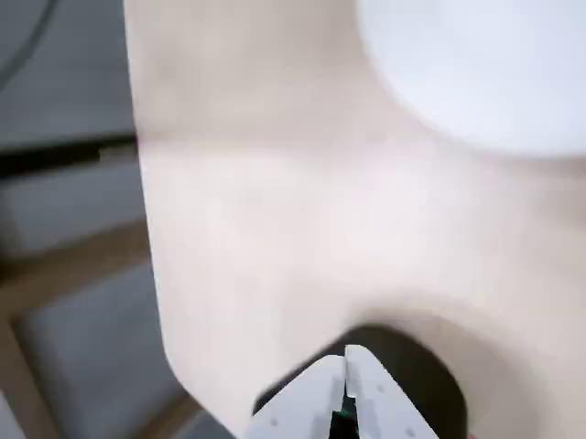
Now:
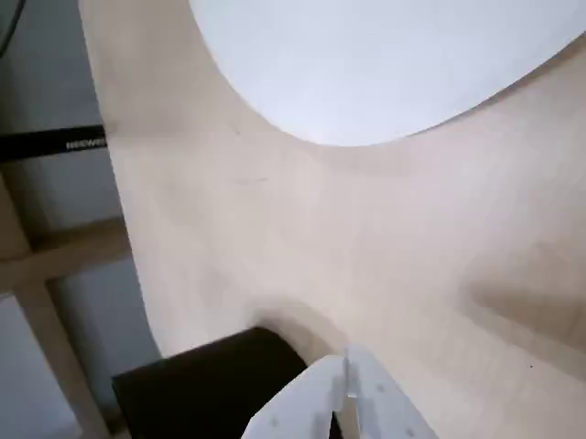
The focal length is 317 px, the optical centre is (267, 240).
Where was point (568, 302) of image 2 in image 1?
out of view
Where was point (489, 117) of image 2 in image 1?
out of view
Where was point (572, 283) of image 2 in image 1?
out of view
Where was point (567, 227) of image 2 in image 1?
out of view
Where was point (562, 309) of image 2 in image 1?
out of view
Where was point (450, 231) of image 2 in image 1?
out of view
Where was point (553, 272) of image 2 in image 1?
out of view
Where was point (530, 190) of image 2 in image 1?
out of view
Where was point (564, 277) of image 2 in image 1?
out of view
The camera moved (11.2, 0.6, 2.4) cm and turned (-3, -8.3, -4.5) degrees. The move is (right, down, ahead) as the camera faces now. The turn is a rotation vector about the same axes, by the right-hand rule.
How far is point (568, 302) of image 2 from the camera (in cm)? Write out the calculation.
Same point in image 1: out of view, so can't triangulate
Depth by eye ≈ 6.9 cm
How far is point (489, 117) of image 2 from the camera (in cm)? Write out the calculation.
Same point in image 1: out of view, so can't triangulate
Depth by eye ≈ 7.0 cm
